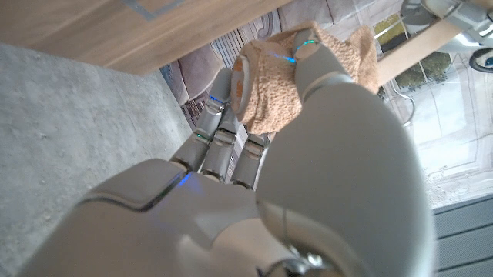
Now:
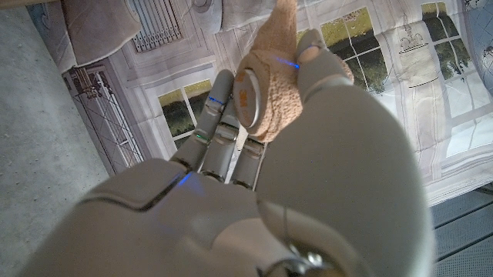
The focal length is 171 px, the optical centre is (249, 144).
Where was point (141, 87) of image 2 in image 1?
hidden
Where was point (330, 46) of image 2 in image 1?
[383, 43]
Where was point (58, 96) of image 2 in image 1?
[175, 118]
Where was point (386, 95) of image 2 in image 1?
[448, 84]
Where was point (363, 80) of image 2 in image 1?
[420, 72]
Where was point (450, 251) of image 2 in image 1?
out of view
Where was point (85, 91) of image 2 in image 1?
[195, 115]
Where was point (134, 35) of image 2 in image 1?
[219, 70]
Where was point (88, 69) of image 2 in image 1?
[196, 100]
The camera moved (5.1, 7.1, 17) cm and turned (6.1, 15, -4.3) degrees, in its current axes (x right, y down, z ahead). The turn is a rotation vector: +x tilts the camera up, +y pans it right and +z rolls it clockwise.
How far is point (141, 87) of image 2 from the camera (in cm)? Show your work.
In image 1: hidden, so can't triangulate
Estimated depth ≈ 50.5 cm
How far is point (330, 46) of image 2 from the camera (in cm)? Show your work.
In image 1: (383, 43)
Lens distortion: small, but non-square pixels can throw off triangulation
Estimated depth ≈ 54.7 cm
